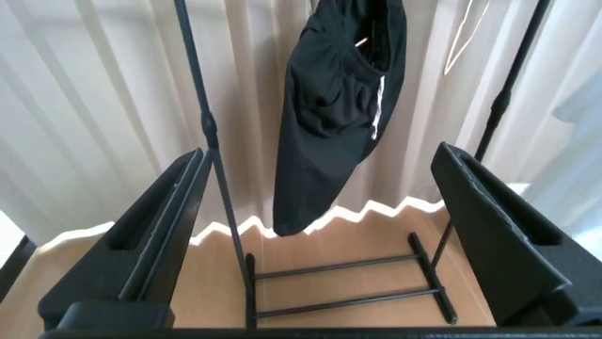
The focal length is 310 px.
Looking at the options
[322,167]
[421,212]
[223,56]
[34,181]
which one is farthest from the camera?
[421,212]

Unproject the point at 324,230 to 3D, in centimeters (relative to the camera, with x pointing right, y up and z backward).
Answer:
(13.2, -30.0, -152.6)

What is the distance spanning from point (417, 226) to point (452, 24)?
917mm

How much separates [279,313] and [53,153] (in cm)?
108.6

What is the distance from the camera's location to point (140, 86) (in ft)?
3.425

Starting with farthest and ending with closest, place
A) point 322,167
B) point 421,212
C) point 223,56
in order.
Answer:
point 421,212 > point 223,56 > point 322,167

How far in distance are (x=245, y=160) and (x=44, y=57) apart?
2.410 feet

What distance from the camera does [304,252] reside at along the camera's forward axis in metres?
1.432

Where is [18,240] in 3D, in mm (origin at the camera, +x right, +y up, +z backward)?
(-1315, -336, -1439)

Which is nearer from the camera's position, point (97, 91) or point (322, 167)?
point (322, 167)

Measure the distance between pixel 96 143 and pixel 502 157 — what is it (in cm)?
177.9

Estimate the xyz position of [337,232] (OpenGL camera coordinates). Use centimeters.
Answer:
(19.1, -30.7, -151.3)

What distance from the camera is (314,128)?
0.608 meters

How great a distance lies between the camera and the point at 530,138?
1.404m

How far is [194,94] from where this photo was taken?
1085 mm

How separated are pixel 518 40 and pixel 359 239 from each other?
3.304ft

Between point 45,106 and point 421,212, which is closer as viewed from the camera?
point 45,106

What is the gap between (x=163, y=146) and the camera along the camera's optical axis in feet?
3.981

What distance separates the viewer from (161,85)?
1.059 meters

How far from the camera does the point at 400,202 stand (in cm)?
156.2

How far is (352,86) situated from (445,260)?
1.099 meters

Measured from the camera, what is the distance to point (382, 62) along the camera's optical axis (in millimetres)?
695

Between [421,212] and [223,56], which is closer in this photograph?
[223,56]
